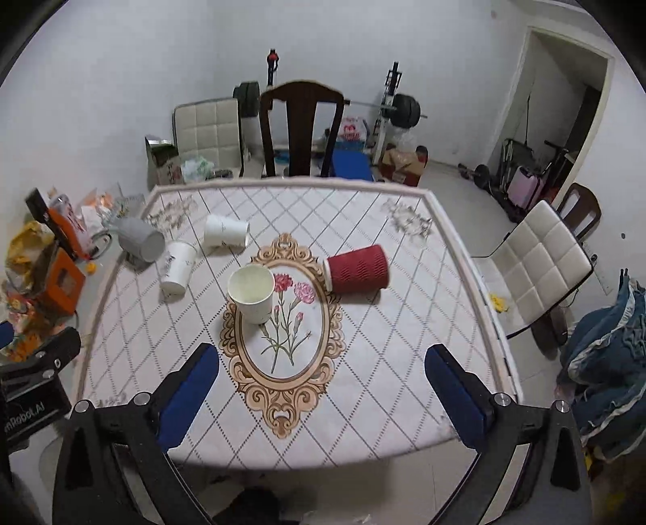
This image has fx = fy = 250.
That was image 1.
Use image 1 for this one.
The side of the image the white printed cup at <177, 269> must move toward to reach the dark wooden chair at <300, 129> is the right.
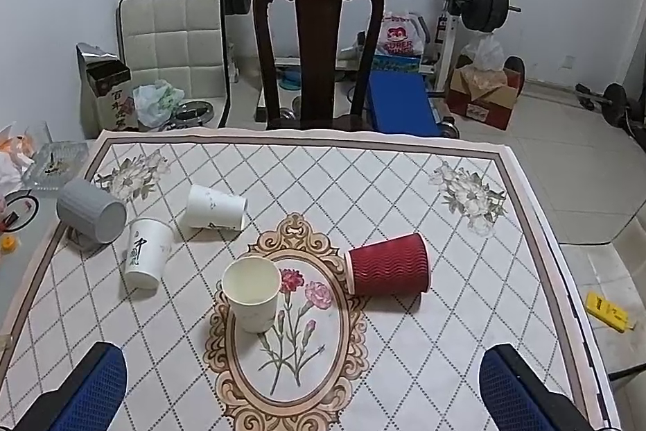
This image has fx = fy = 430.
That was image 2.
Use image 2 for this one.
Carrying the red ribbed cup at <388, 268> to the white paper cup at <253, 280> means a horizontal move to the left in the frame.
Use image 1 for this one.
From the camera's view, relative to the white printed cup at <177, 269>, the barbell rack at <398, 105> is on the right.
